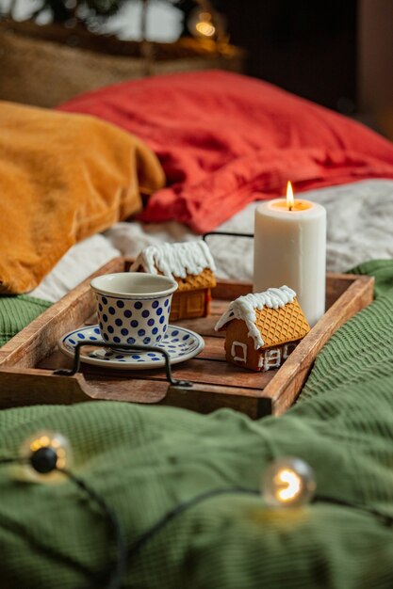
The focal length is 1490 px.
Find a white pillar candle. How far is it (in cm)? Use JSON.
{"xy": [292, 251], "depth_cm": 166.8}
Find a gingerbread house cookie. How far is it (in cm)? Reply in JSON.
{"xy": [263, 328], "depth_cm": 151.8}
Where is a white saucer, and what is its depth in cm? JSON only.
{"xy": [132, 359], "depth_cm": 151.3}
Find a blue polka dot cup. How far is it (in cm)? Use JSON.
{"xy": [133, 307], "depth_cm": 151.2}
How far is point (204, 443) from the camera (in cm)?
129.2
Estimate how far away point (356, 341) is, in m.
1.604
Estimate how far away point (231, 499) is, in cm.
124.3
